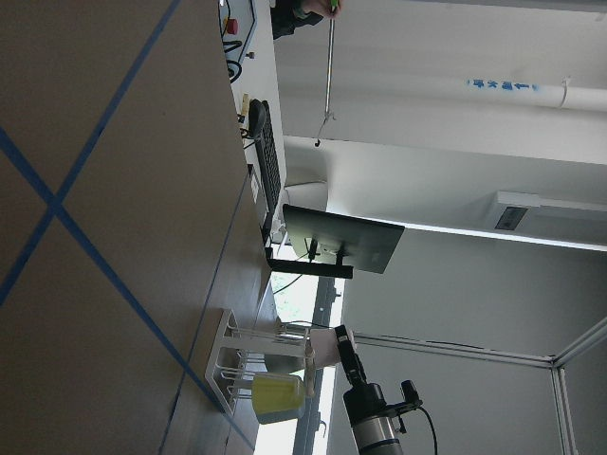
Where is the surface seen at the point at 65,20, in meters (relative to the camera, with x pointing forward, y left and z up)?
(0.323, 0.175, 0.155)

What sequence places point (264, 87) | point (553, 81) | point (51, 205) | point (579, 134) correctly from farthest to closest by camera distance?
point (553, 81) > point (579, 134) > point (264, 87) > point (51, 205)

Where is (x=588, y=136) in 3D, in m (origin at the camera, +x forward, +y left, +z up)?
(2.395, -1.551, 0.514)

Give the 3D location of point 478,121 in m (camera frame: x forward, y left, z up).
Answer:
(2.472, -0.978, 0.608)

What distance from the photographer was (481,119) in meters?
2.48

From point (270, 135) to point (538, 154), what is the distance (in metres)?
1.65

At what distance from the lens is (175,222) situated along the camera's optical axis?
1.841 feet

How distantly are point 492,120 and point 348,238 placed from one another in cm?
167.4

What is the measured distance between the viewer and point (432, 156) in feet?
8.07

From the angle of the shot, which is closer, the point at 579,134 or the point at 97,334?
the point at 97,334

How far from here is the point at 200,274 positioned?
0.67m

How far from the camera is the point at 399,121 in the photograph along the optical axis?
250.1 centimetres

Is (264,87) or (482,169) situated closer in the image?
(264,87)

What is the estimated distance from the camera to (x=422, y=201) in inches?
111.67

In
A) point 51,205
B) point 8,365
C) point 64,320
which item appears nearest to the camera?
point 8,365

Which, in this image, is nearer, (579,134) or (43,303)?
(43,303)

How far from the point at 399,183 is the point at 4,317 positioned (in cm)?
256.8

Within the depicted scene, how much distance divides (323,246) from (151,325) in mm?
863

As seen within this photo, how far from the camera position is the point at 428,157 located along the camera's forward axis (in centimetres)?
247.4

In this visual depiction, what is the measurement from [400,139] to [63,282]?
7.490 feet

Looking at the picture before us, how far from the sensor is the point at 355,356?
81.9 cm

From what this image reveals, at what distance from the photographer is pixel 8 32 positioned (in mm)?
272

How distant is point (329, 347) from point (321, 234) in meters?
0.46
